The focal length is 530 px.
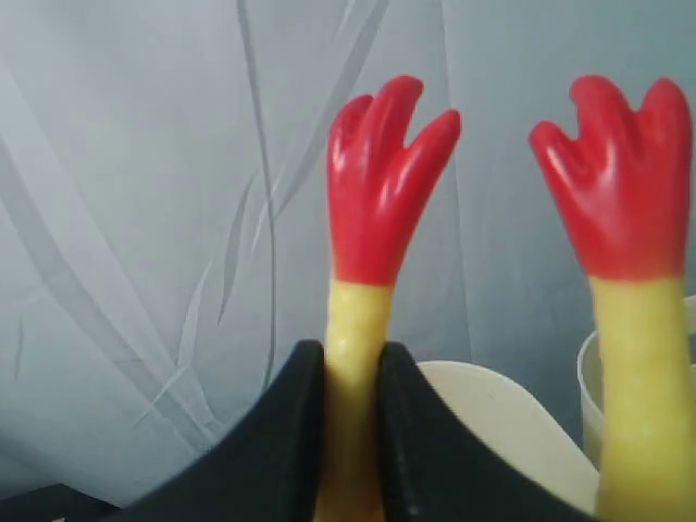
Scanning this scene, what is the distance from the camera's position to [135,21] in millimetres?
303

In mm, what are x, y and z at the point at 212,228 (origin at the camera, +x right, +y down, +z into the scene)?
(-94, -5, 377)

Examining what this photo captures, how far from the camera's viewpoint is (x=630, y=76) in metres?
0.382

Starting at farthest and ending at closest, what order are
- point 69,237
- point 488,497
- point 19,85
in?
1. point 69,237
2. point 19,85
3. point 488,497

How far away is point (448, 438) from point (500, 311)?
0.408m

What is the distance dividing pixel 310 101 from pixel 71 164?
155 mm

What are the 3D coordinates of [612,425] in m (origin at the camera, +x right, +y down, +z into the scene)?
(0.049, 0.035, 0.099)

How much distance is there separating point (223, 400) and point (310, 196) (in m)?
0.205

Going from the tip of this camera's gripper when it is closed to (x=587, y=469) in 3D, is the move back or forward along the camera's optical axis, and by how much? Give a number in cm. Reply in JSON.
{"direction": "forward", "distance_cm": 10.2}

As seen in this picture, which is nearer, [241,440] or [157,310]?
[241,440]

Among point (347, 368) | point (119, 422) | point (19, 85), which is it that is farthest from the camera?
point (119, 422)

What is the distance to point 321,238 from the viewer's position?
39.8cm

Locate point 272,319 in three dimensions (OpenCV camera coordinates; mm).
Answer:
(-59, 66, 426)

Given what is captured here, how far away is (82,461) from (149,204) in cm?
27.4

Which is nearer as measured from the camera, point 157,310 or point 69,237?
point 69,237

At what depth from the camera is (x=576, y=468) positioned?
0.226 meters

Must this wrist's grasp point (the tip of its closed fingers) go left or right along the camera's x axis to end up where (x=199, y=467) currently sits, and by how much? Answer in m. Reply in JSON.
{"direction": "left", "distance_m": 0.021}

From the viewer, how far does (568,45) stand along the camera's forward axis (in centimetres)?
36.0

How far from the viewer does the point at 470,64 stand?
354mm

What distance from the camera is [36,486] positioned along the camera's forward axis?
22.06 inches

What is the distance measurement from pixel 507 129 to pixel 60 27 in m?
0.288

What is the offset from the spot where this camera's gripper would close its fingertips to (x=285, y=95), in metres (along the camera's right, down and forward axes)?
(-0.040, -0.121, 0.220)

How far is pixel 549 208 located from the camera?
0.426 metres

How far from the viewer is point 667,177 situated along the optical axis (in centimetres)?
10.0

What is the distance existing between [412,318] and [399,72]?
0.204 metres

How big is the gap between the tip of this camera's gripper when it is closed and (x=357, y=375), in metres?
0.017

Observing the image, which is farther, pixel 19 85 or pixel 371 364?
pixel 19 85
